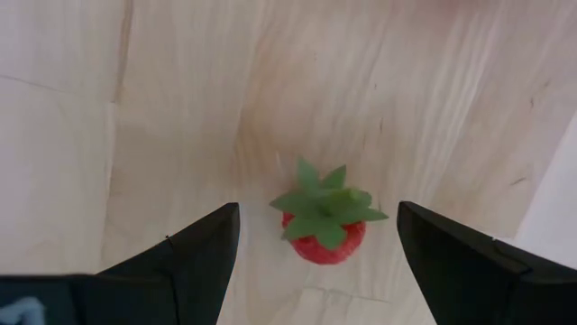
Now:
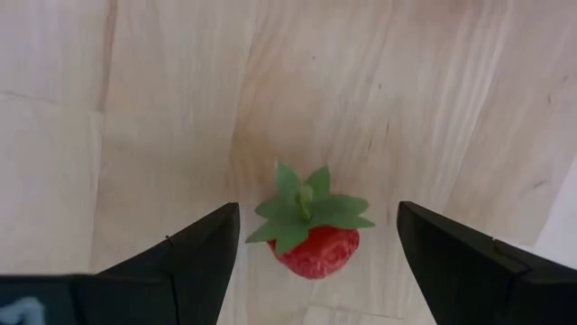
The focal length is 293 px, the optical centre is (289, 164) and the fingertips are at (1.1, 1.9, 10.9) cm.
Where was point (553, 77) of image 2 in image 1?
[536, 82]
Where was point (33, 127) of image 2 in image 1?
[53, 117]
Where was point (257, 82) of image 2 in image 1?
[262, 79]
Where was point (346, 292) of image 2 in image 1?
[340, 275]
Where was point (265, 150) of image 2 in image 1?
[268, 142]
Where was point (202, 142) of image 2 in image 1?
[209, 133]
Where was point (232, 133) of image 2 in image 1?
[237, 125]
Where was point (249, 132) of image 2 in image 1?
[253, 125]
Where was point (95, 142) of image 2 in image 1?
[110, 132]
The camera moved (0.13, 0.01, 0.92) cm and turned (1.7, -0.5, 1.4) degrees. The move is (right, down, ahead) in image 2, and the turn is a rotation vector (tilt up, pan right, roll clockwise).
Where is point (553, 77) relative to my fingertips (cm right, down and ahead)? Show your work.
Same point in image 1: (536, 82)
Lens distortion: small
With the camera's turn undone = (536, 82) rotated by (-1.7, 0.5, -1.4) degrees = (536, 85)
Disparity in x = 536 - 553 = -17 px
Pixels from centre = 536 - 289 = 247 px
Depth = (focal length · move right - pixels from centre · move ahead) / disparity = (293 · 0.13 - 247 · 0.92) / (-17) = (38.09 - 227.24) / (-17) = -189.15 / (-17) = 11.1 cm
Right of the camera = (x - centre x) · depth / focal length = (553 - 289) · 11.1 / 293 = 10.0 cm
Down from the camera = (y - centre y) · depth / focal length = (77 - 164) · 11.1 / 293 = -3.3 cm
From the fingertips = (right, down, depth) - fingertips = (10.0, -3.3, 11.1) - (1.1, 1.9, 10.9) = (8.9, -5.2, 0.2) cm
Between the fingers? no
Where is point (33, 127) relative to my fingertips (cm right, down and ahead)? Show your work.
Same point in image 1: (53, 117)
Lens distortion: small
With the camera's turn undone = (53, 117) rotated by (-1.7, 0.5, -1.4) degrees = (57, 132)
Disparity in x = 57 - 33 = 24 px
Pixels from centre = 57 - 289 = -232 px
Depth = (focal length · move right - pixels from centre · move ahead) / disparity = (293 · 0.13 - (-232) · 0.92) / 24 = (38.09 - (-213.44)) / 24 = 251.53 / 24 = 10.5 cm
Right of the camera = (x - centre x) · depth / focal length = (33 - 289) · 10.5 / 293 = -9.2 cm
Down from the camera = (y - centre y) · depth / focal length = (127 - 164) · 10.5 / 293 = -1.3 cm
From the fingertips = (right, down, depth) - fingertips = (-9.2, -1.3, 10.5) - (1.1, 1.9, 10.9) = (-10.3, -3.2, -0.4) cm
Between the fingers? no
